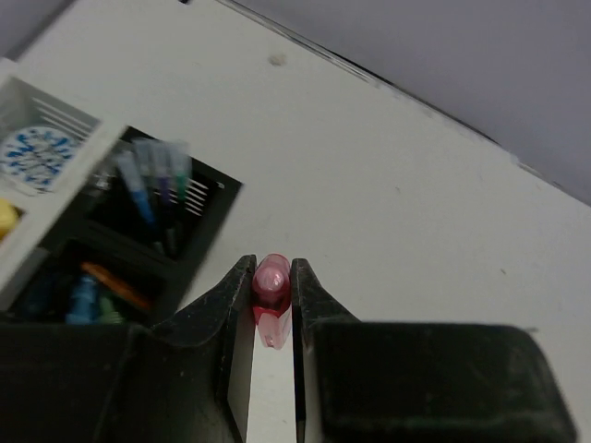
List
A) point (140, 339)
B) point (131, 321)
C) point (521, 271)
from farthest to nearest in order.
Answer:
point (521, 271) > point (131, 321) > point (140, 339)

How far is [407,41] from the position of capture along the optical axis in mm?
557

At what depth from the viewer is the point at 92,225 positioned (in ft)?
0.855

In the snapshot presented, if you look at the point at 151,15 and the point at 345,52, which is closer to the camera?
the point at 151,15

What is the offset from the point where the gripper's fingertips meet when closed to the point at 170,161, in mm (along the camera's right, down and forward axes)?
(-90, -68, 143)

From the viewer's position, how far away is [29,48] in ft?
1.518

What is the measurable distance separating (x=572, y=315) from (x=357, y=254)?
376 mm

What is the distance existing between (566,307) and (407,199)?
308 mm

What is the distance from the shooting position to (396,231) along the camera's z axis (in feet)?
1.667

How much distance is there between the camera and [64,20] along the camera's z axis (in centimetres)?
45.9

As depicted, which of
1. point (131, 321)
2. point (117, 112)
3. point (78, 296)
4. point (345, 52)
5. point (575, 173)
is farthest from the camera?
point (575, 173)

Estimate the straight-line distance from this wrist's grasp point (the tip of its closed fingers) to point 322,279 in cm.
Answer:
30.6

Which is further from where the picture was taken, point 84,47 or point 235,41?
point 235,41

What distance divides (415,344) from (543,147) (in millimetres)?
771

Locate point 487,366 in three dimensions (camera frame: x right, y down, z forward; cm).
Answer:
(1.7, 1.3, 3.2)

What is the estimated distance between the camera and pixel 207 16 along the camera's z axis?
535 mm

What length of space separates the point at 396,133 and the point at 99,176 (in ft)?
1.473

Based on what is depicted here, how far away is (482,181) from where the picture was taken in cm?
59.9

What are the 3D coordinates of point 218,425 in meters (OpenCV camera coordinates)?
(-0.014, 0.041, 0.074)

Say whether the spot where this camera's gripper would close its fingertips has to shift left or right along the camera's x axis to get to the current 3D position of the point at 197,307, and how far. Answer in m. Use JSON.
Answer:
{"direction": "left", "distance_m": 0.018}

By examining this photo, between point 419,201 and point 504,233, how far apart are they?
16.0 cm

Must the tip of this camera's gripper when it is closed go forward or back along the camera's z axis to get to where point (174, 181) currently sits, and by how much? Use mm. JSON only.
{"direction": "forward", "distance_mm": 152}

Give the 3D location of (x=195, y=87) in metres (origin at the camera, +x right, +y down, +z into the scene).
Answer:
(-0.126, -0.186, 0.486)

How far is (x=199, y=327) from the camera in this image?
0.078 m

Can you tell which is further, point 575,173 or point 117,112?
point 575,173

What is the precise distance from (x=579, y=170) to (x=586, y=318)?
27.6 cm

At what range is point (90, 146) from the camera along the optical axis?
0.281 m
